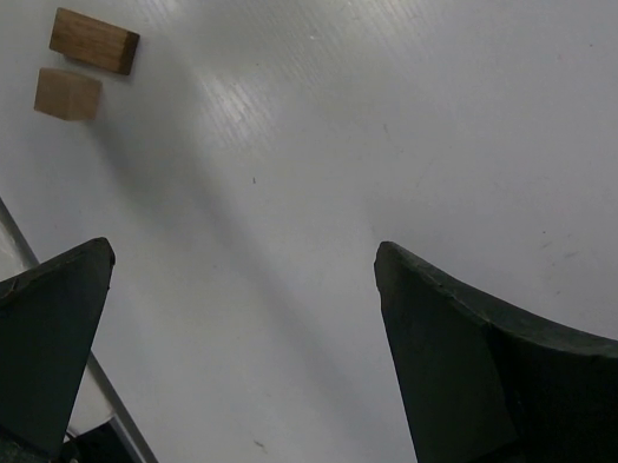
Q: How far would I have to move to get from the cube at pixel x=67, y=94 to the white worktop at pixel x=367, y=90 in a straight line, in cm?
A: 19.4 centimeters
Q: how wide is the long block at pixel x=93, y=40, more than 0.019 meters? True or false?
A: true
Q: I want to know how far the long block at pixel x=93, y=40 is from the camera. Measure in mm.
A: 313 millimeters
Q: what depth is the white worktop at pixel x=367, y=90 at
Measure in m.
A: 0.278 meters
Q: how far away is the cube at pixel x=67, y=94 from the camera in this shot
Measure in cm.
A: 30.7 centimeters
